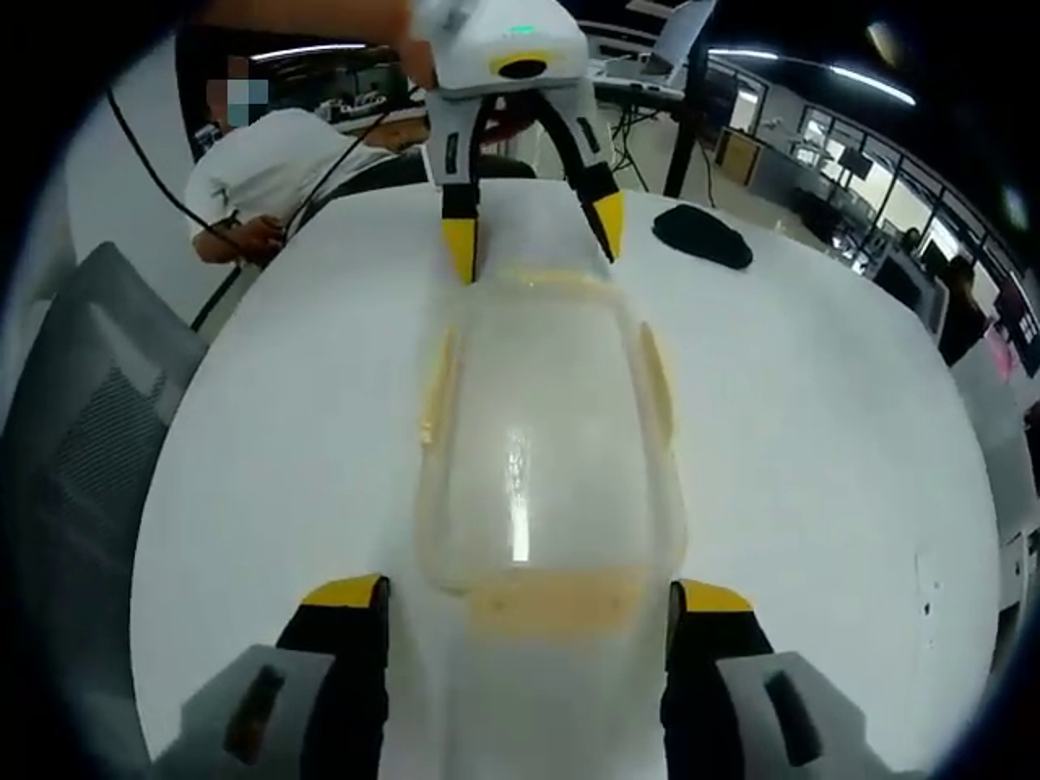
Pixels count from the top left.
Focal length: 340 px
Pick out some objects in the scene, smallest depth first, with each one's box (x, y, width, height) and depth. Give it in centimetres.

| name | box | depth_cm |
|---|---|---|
| clear plastic container | [416, 271, 270, 359] | 14.9 |
| black cloth | [653, 205, 101, 65] | 25.2 |
| black cloth | [299, 151, 239, 78] | 54.7 |

